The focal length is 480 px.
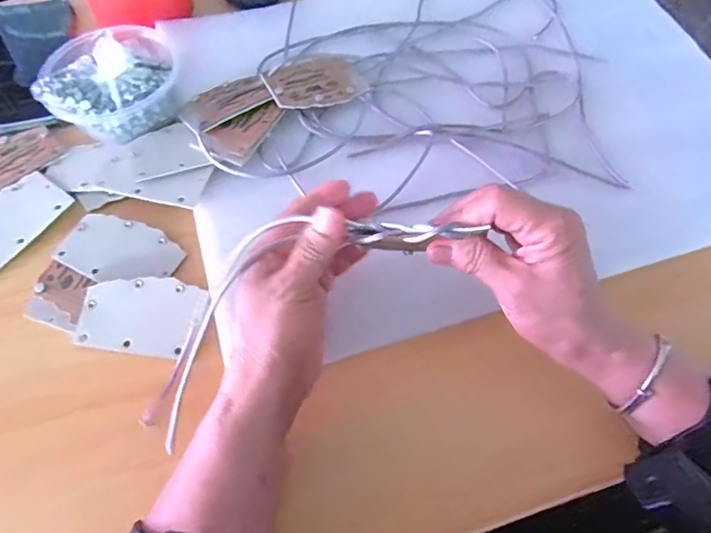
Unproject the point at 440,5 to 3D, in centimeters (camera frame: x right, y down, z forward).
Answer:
(8.7, -26.7, 48.6)

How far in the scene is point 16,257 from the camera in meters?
0.363

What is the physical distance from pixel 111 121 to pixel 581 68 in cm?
42.3

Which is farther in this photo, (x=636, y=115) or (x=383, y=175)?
(x=636, y=115)

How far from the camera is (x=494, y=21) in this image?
1.582ft

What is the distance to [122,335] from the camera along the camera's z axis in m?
0.336

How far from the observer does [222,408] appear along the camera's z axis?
0.257 meters

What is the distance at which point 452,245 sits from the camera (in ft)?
0.915

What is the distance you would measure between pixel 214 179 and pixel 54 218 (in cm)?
12.8

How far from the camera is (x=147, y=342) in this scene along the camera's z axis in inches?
13.19

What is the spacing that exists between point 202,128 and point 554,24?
363mm

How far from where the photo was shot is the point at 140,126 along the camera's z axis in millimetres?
392

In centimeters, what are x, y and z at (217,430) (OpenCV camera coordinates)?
(-7.3, 8.7, 25.2)

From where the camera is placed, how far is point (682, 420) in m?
0.265

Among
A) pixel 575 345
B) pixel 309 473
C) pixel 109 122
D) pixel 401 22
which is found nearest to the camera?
pixel 575 345

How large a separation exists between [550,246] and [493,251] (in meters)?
0.031

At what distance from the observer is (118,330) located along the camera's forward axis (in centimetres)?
33.6

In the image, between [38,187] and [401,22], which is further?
[401,22]

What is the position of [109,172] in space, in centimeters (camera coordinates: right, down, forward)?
(-20.0, -7.6, 38.6)

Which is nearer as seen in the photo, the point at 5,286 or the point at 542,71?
the point at 5,286

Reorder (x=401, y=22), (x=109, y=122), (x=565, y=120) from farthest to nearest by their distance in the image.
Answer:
(x=401, y=22) > (x=565, y=120) > (x=109, y=122)

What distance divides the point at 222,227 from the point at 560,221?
9.45 inches

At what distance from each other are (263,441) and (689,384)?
0.791ft
